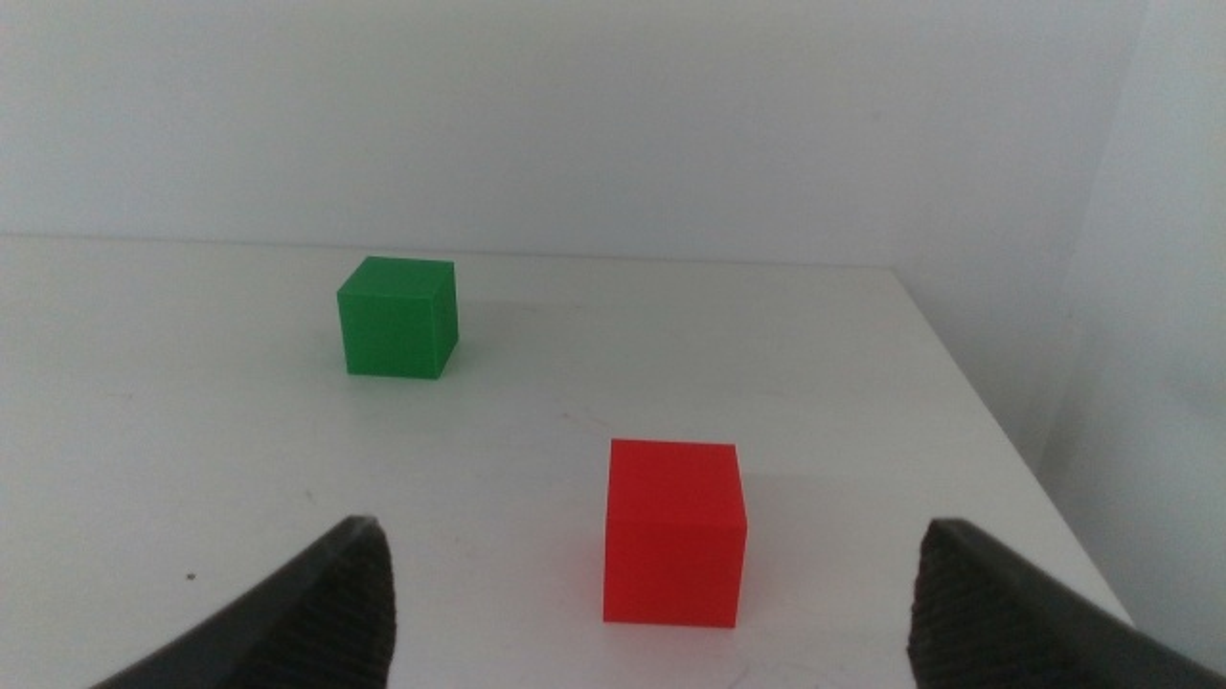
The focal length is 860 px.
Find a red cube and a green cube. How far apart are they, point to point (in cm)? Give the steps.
Red cube: pixel (673, 531), depth ≈ 30.7 cm
Green cube: pixel (399, 318), depth ≈ 46.8 cm
Difference across the image ≈ 15.9 cm
Depth difference = 46.8 − 30.7 = 16.1 cm
Straight-line distance = √(difference across the image² + depth difference²) = √(15.9² + 16.1²) = 22.6 cm
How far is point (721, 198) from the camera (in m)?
0.625
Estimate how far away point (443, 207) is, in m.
0.624
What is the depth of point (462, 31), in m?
0.565
